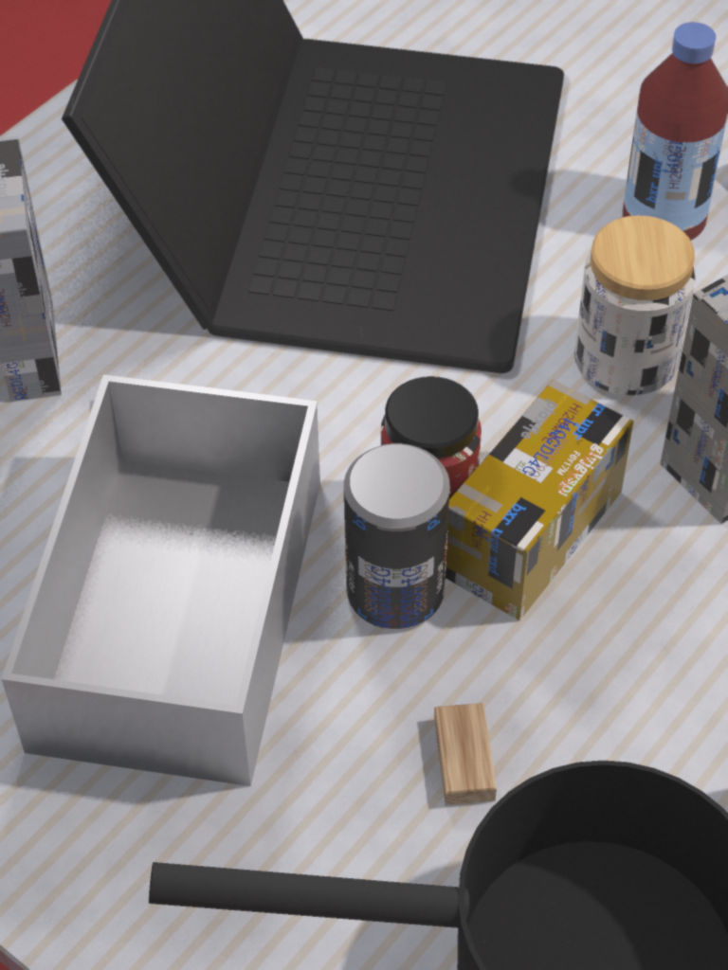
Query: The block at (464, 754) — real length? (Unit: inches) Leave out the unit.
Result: 2.5
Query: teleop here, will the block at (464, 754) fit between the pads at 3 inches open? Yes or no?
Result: yes
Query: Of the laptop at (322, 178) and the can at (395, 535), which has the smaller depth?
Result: can
